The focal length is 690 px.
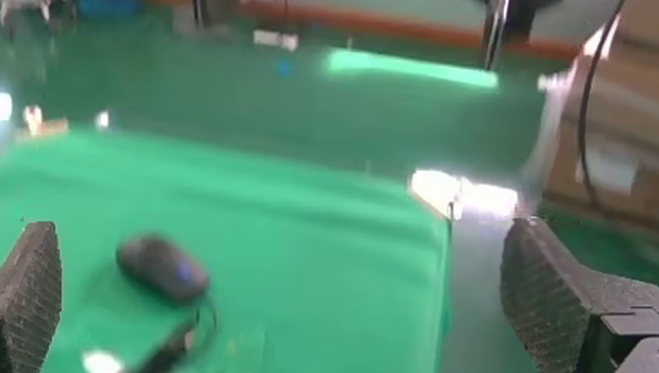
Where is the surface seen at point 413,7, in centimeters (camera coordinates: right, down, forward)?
(38.4, -85.3, 337.3)

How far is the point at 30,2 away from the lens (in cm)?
337.7

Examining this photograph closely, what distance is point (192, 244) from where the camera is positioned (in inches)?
29.79

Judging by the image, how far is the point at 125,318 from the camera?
2.144 feet

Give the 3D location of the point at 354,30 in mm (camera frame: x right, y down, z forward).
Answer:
(111, -767, 3455)

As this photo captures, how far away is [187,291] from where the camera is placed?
2.215 feet

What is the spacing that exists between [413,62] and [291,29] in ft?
2.132

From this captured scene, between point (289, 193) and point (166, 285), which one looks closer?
point (166, 285)

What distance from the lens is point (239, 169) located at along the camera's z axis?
0.884 m

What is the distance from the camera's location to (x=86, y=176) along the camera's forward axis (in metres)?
0.838

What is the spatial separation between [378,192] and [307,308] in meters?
0.233

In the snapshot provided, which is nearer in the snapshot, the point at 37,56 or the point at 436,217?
the point at 436,217

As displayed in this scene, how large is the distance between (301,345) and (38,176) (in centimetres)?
41.3

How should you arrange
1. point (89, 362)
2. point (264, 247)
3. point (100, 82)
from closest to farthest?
1. point (89, 362)
2. point (264, 247)
3. point (100, 82)

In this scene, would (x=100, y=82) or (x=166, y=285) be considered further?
(x=100, y=82)

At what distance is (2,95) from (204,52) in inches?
36.18

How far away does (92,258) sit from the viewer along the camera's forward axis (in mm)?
718

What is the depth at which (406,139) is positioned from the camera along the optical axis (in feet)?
8.599

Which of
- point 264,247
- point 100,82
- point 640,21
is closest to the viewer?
point 264,247

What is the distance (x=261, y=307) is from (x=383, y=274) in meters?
0.144

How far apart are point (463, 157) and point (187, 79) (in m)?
1.194

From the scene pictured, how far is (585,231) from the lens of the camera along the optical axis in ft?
7.206

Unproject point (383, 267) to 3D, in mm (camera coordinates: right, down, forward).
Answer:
(55, 89, 761)
